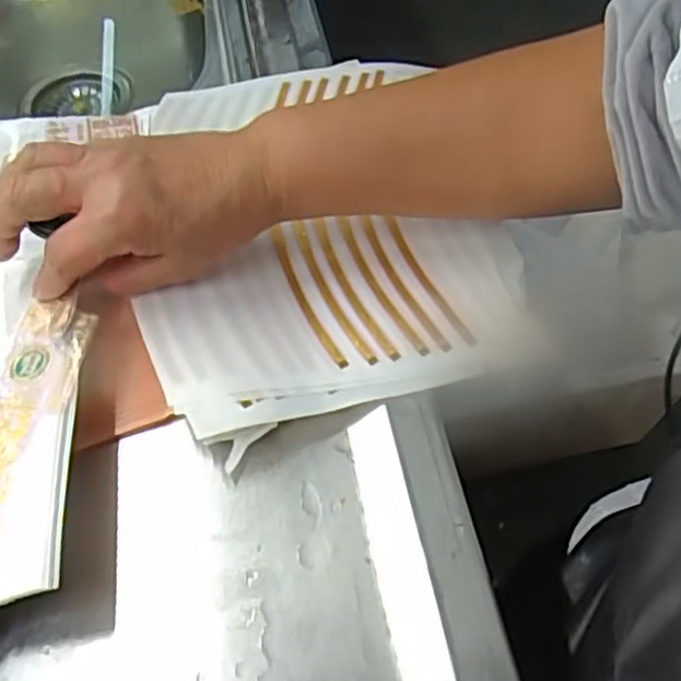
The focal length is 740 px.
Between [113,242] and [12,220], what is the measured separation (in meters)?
0.05

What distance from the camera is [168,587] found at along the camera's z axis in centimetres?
32.1

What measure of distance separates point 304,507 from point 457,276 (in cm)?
14.3

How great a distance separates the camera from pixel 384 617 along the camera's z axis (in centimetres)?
30.5

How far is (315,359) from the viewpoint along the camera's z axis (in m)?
0.37

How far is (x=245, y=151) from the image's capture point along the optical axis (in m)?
0.35

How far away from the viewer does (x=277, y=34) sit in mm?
563

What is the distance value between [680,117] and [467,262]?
12.9 centimetres

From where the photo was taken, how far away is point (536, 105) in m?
0.35

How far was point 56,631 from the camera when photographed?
312mm

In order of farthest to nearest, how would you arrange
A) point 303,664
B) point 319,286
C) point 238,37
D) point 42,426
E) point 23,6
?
point 23,6 → point 238,37 → point 319,286 → point 42,426 → point 303,664

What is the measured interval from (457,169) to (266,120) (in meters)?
0.10

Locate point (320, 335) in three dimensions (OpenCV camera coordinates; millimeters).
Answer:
(-10, -3, 376)

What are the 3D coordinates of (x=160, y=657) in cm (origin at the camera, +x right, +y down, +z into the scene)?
(-7.3, 12.8, 30.3)

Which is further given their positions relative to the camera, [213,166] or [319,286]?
[319,286]

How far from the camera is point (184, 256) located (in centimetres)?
35.5

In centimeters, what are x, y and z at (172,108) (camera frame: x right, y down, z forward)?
(-11.4, -15.6, 49.2)

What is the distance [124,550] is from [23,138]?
0.934 ft

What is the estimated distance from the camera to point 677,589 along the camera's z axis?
23.3 cm

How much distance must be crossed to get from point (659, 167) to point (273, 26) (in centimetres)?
36.0

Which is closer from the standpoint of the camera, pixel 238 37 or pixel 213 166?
pixel 213 166

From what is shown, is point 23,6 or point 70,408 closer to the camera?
point 70,408

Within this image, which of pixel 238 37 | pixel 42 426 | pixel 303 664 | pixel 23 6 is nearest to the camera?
pixel 303 664
